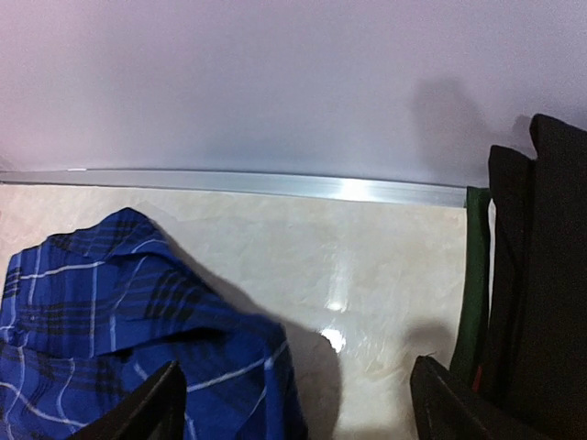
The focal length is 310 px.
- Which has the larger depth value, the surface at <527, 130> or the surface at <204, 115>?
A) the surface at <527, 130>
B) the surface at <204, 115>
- B
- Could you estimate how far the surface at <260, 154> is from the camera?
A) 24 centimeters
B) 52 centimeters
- A
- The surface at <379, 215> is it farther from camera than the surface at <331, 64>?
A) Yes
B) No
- A
